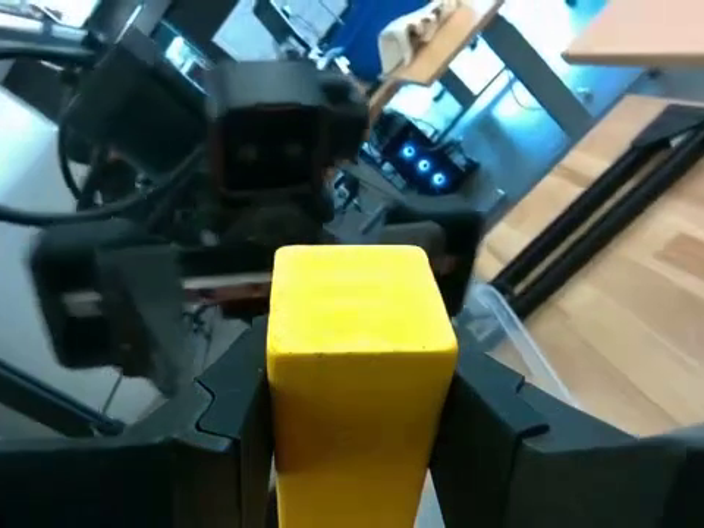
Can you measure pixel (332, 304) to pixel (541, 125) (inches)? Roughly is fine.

106 inches.

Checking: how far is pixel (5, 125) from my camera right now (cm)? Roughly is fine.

305 centimetres.

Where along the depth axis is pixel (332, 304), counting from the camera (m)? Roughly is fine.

0.08 metres.

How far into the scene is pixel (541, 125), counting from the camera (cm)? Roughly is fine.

251 centimetres.

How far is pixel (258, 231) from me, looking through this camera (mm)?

208 millimetres.

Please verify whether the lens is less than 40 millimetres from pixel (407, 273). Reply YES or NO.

NO.

